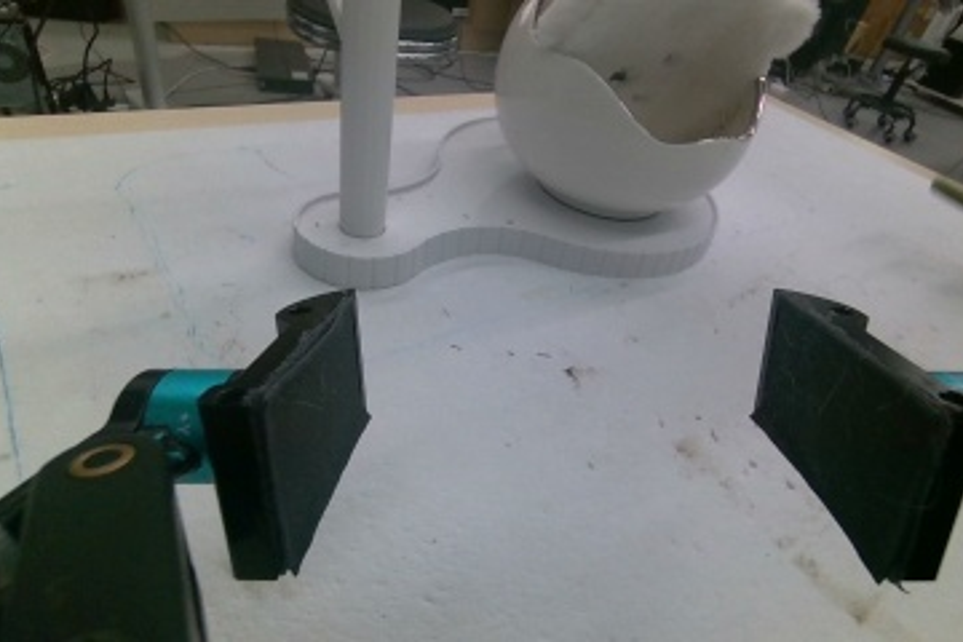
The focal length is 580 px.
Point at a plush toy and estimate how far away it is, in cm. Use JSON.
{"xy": [683, 52], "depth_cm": 26.7}
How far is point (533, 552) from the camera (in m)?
0.170
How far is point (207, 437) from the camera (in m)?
0.071
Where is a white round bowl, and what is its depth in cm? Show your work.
Pixel: (619, 175)
Endpoints: (495, 83), (734, 167)
Apparent size = √((734 - 495)² + (167 - 83)²) = 253 px
True size ≈ 12.5 cm
Depth = focal length · true size / apparent size = 580 · 12.5 / 253 = 28.7 cm
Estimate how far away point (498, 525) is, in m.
0.175
